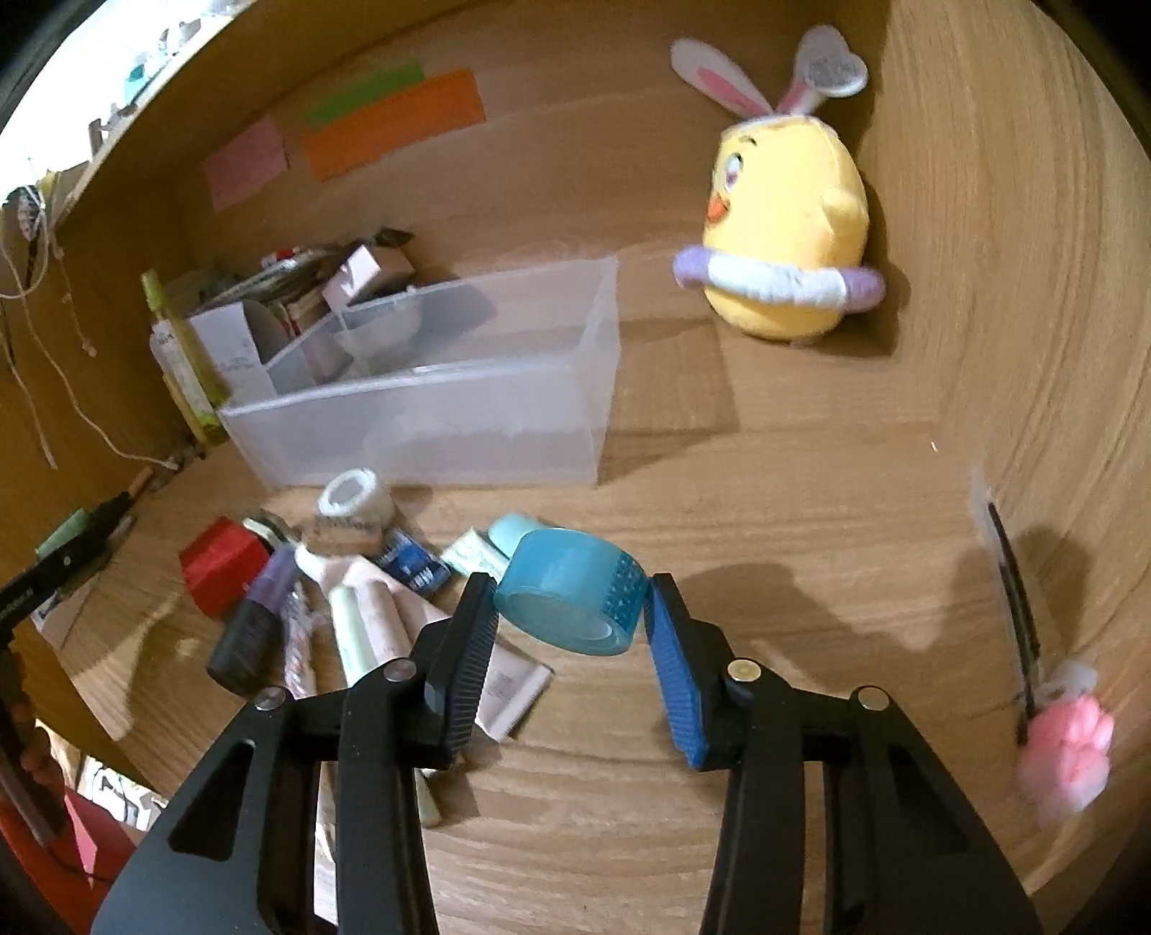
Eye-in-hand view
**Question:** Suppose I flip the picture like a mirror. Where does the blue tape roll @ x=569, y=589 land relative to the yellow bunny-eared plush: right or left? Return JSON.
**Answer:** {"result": "right"}

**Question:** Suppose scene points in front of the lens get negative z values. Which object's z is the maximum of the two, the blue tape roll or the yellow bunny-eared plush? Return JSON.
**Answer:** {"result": "the blue tape roll"}

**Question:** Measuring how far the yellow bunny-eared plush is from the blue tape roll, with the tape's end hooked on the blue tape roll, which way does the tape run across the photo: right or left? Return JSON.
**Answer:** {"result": "right"}

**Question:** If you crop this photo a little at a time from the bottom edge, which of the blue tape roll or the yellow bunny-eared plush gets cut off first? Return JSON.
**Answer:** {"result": "the blue tape roll"}

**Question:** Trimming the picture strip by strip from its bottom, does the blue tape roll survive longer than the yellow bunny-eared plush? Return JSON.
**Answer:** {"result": "no"}

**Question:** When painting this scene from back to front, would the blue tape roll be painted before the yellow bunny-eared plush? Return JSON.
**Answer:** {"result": "no"}

